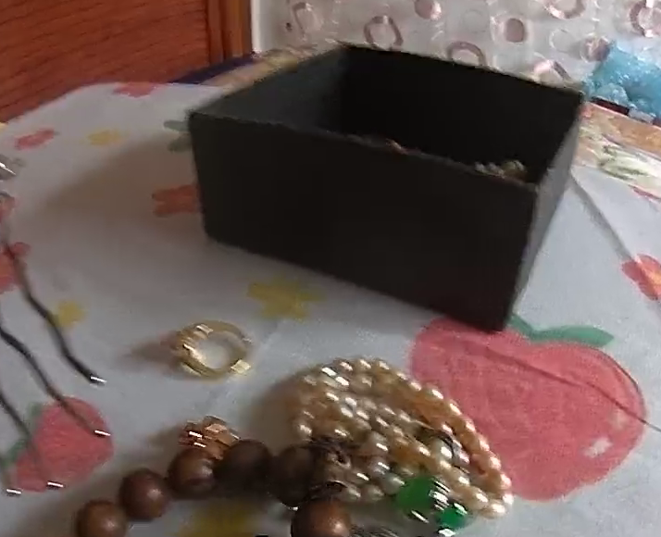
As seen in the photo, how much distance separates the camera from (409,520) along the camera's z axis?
0.408ft

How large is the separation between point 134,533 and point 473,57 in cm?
215.6

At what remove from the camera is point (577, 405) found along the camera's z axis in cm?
16.3

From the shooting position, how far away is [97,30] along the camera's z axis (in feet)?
3.299

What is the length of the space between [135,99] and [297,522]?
0.375 metres

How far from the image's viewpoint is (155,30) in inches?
45.32

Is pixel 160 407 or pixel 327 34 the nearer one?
pixel 160 407

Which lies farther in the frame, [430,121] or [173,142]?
[173,142]

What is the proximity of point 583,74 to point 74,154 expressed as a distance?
1971mm

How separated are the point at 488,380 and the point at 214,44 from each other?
1.365m

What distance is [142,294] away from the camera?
0.676ft

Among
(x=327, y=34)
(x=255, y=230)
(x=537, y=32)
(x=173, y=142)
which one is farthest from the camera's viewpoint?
(x=327, y=34)

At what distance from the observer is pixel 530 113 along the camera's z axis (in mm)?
255

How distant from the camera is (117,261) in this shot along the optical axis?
0.224 m

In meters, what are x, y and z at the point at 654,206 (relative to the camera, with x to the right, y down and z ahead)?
(0.177, -0.044, 0.281)

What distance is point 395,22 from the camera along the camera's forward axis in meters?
2.065

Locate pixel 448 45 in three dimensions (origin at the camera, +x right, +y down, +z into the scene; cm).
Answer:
(43.7, -86.3, 202.4)

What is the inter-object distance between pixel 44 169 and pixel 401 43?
2.018 m

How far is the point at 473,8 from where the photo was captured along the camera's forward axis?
1.903 meters

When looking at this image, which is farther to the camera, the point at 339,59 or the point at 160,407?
the point at 339,59

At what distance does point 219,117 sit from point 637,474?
0.585 feet

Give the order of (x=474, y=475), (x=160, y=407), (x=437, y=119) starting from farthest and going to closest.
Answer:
(x=437, y=119), (x=160, y=407), (x=474, y=475)

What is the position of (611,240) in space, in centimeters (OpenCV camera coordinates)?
(13.1, -2.0, 24.7)
